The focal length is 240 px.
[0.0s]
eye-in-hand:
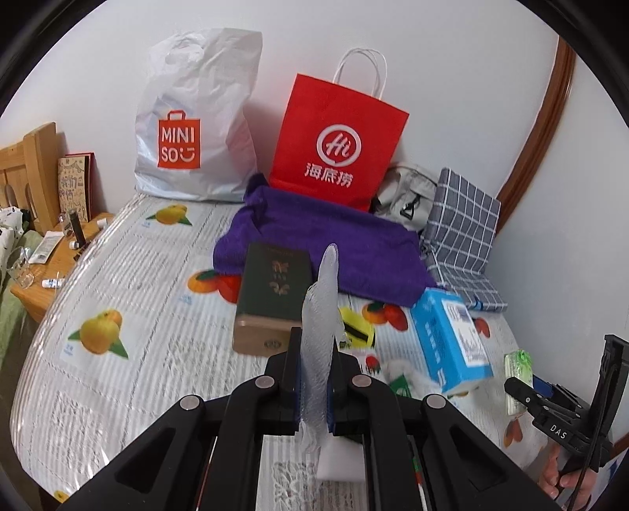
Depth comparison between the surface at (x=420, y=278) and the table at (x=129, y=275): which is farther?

the surface at (x=420, y=278)

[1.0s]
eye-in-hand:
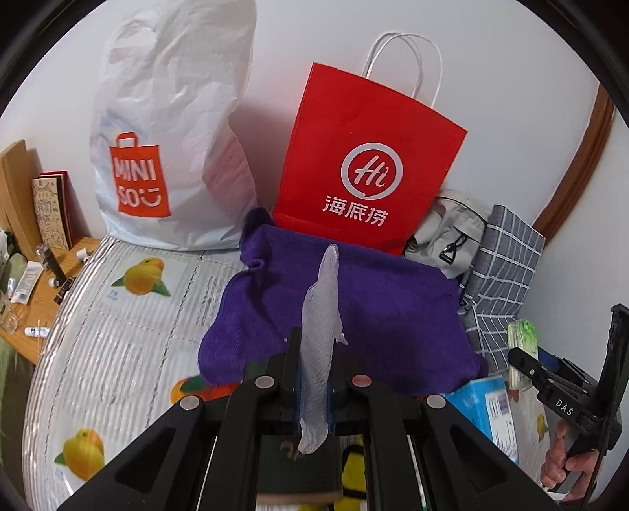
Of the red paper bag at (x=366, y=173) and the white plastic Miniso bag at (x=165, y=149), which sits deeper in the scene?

the red paper bag

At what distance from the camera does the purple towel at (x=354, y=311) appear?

0.328 m

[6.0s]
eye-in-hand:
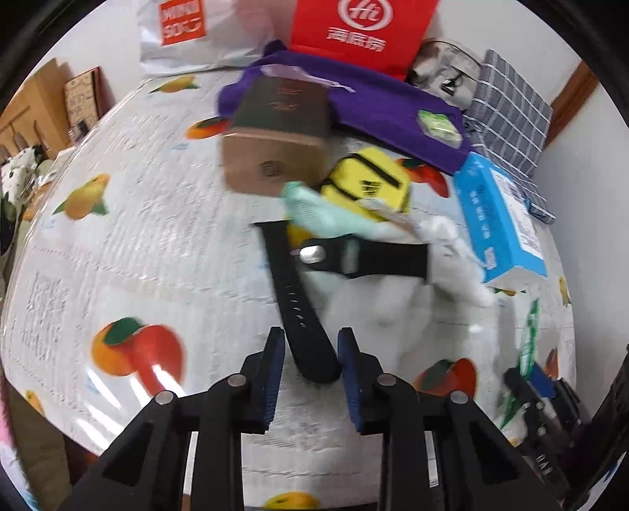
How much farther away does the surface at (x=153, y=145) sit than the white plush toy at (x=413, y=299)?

0.049 m

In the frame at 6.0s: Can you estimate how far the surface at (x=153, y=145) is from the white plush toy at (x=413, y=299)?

0.299 m

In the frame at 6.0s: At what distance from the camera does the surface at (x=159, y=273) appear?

0.156 m

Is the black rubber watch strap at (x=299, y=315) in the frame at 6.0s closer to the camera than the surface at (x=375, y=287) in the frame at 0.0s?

yes

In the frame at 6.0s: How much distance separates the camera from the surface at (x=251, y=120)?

0.150 m

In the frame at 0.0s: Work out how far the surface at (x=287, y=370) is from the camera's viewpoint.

0.079 m

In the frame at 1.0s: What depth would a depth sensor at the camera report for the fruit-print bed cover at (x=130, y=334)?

0.212 m

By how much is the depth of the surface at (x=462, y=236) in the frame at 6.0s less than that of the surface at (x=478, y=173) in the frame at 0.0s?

0.323 m

